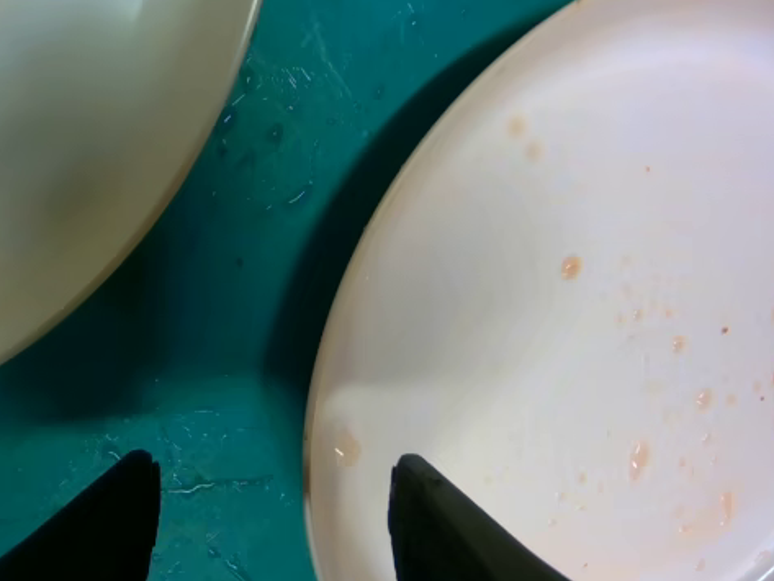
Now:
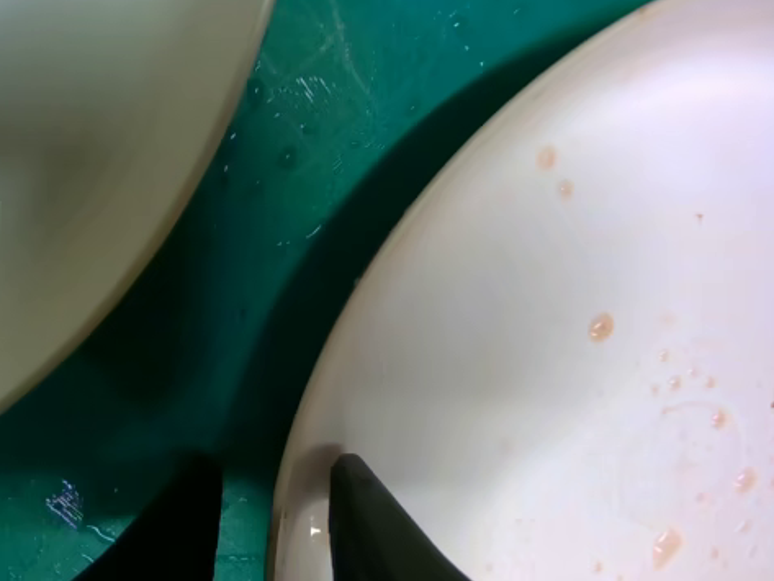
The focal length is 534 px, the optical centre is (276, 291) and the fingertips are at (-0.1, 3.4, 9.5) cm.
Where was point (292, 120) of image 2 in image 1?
[278, 102]
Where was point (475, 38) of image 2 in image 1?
[430, 34]
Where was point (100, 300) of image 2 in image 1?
[121, 248]
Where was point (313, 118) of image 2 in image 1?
[296, 101]
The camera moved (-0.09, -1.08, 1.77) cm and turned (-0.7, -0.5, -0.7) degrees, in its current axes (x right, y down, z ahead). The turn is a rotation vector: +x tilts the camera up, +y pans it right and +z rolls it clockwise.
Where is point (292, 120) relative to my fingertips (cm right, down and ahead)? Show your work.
In image 1: (278, 102)
Lens distortion: small
With the camera's turn undone = (278, 102) rotated by (0.7, 0.5, 0.7) degrees = (285, 95)
Parallax in y = 95 - 120 = -25 px
Pixels from centre = 95 - 291 = -196 px
Depth = (focal length * move down - pixels from centre * move ahead) / parallax = (534 * (-1.08) - (-196) * 1.77) / (-25) = (-576.72 - (-346.92)) / (-25) = -229.8 / (-25) = 9.2 cm
Right of the camera = (x - centre x) * depth / focal length = (292 - 276) * 9.2 / 534 = 0.3 cm
Down from the camera = (y - centre y) * depth / focal length = (120 - 291) * 9.2 / 534 = -2.9 cm
Offset = (right, down, depth) - fingertips = (0.3, -2.9, 9.2) - (-0.1, 3.4, 9.5) = (0.4, -6.3, -0.3) cm
Between the fingers? no
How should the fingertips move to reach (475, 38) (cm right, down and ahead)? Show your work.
In image 1: (430, 34)
Lens distortion: small
With the camera's turn undone = (430, 34) rotated by (0.7, 0.5, 0.7) degrees = (439, 27)
Parallax in x = 439 - 475 = -36 px
Pixels from centre = 439 - 276 = 163 px
Depth = (focal length * move right - pixels from centre * move ahead) / parallax = (534 * (-0.09) - 163 * 1.77) / (-36) = (-48.06 - 288.51) / (-36) = -336.57 / (-36) = 9.3 cm
Right of the camera = (x - centre x) * depth / focal length = (475 - 276) * 9.3 / 534 = 3.5 cm
Down from the camera = (y - centre y) * depth / focal length = (38 - 291) * 9.3 / 534 = -4.4 cm
Offset = (right, down, depth) - fingertips = (3.5, -4.4, 9.3) - (-0.1, 3.4, 9.5) = (3.6, -7.8, -0.2) cm
Between the fingers? no
